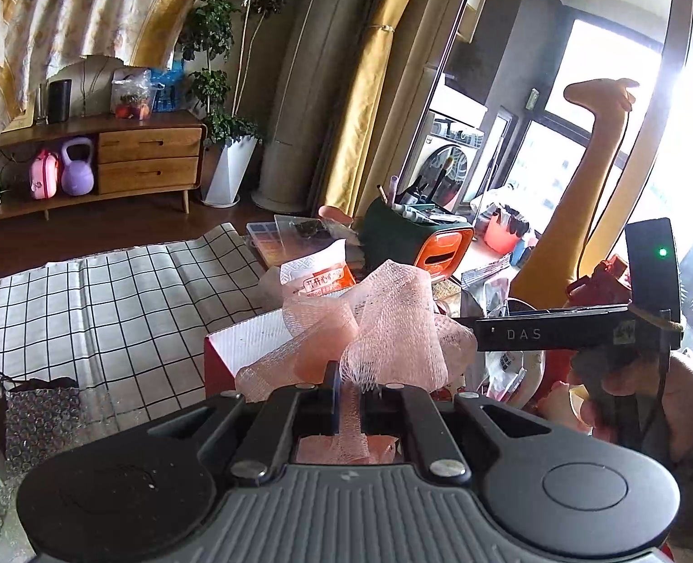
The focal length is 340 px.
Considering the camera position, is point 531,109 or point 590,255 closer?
point 590,255

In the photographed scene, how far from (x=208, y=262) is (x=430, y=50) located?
154.8 centimetres

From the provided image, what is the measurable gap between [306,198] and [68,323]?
64.79 inches

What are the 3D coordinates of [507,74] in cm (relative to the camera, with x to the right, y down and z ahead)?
(117.0, -152.0, 194.5)

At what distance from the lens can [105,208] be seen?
140.9cm

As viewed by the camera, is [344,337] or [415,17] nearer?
[344,337]

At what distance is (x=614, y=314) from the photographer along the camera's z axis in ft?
0.499

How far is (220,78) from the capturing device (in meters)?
1.399

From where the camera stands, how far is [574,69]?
1.942 metres

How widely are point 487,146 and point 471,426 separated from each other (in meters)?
2.797

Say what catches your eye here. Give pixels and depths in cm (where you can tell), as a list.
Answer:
- tissue pack (316,276): 45.8 cm
- pink mesh bath pouf (375,331)
- checked tablecloth (117,304): 40.6 cm
- red box (243,344): 32.8 cm
- bubble-wrap bag (49,417)

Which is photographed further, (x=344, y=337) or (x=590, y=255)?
(x=590, y=255)

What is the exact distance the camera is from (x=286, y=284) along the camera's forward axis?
1.437 feet

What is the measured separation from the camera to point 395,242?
22.93 inches

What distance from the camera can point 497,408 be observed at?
79mm

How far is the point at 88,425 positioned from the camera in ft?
0.845

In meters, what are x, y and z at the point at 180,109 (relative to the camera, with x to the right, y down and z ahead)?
(-0.887, -0.922, 1.486)

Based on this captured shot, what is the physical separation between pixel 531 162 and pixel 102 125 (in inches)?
122.56
